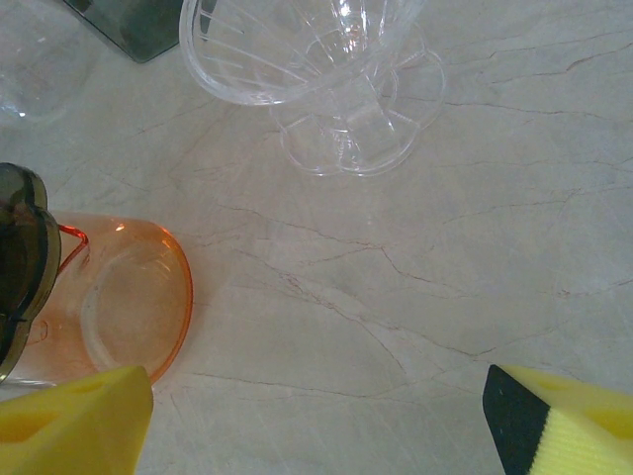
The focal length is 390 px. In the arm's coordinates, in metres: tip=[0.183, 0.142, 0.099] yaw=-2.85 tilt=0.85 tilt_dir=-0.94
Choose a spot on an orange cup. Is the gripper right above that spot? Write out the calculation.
Orange cup: at (129, 297)
Where the gripper would land: (391, 377)
Offset right in the image ≈ -0.160 m
Offset up in the image ≈ 0.048 m
Image right, in the arm's axes = (cos(yaw), sin(yaw)) = (cos(-2.85), sin(-2.85)) = (-0.958, -0.287)
Image up, in the arm's axes = (-sin(yaw), cos(yaw)) = (0.287, -0.958)
Move = offset right × image right + offset up × image up = -0.160 × (-0.958, -0.287) + 0.048 × (0.287, -0.958) = (0.167, 0.000) m
Goal = tip + move = (0.183, 0.142) + (0.167, 0.000) = (0.350, 0.142) m
Distance to move = √(0.167² + 0.000²) = 0.167 m
Lined up (within 0.02 m)? 0.167 ≥ 0.02, so no
